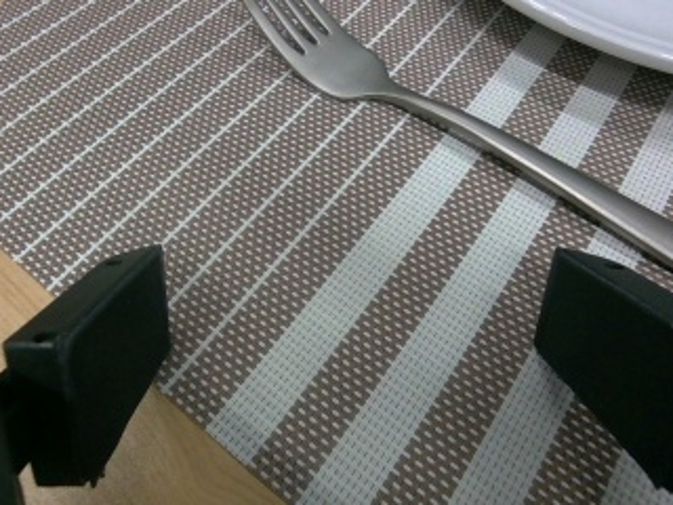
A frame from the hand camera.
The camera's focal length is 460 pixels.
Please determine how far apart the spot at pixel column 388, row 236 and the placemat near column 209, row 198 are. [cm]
around 4.7 cm
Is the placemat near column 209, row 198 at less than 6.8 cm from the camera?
no
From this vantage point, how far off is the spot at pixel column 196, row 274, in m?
around 0.107 m
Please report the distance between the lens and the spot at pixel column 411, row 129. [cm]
around 13.1 cm
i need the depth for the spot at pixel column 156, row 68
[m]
around 0.138 m
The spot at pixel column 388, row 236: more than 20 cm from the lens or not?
no
